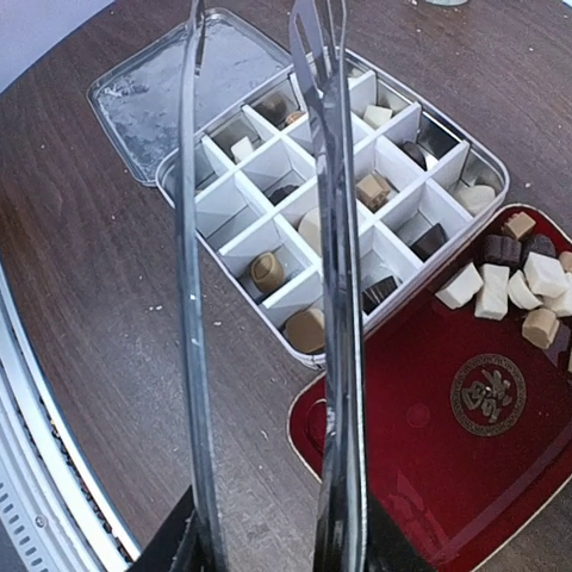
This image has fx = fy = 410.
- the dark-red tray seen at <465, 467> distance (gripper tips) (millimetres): 194
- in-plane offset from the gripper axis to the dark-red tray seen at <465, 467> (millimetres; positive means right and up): (125, -114)
